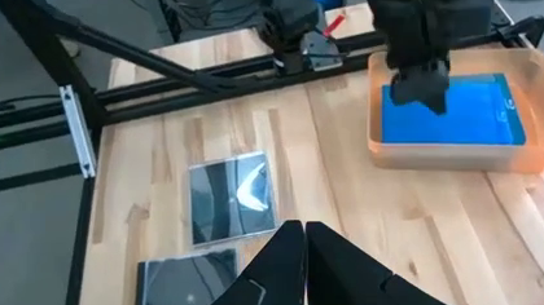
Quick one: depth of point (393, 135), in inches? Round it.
24 in.
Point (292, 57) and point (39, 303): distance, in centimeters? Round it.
133 cm.
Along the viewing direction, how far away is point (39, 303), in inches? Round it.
58 in.
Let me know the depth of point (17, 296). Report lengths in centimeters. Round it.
149 cm.
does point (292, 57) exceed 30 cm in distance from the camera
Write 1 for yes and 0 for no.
1
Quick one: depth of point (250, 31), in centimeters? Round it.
86 cm.
